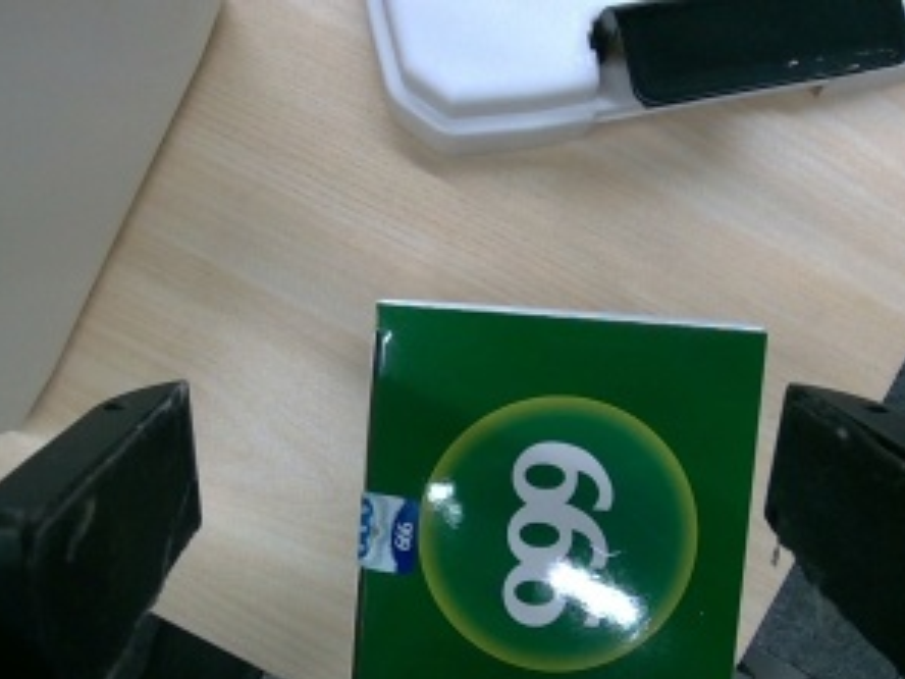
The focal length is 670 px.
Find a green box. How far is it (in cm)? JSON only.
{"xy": [561, 441], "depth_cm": 12.8}
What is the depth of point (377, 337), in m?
0.128
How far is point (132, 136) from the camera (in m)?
0.186
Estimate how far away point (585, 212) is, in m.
0.203
